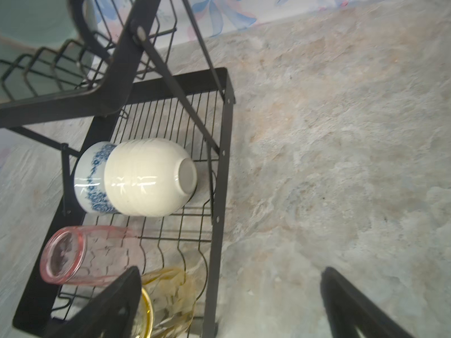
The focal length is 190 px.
[request] Please say distance from gripper finger tip until the pink tumbler at pixel (86,256).
[reply] From the end effector fingertips to the pink tumbler at pixel (86,256) it is 23.4 centimetres.
[request] The gripper needs to line up with the white bowl at pixel (90,191); what side-to-side move does that take?
[reply] To line the gripper up with the white bowl at pixel (90,191), it needs to move 19.7 centimetres left.
[request] how far ahead of the gripper tips is the dish rack at pixel (122,87) along its axis
[reply] Looking down the gripper's axis, the fingertips are behind the dish rack at pixel (122,87) by 6.7 centimetres.
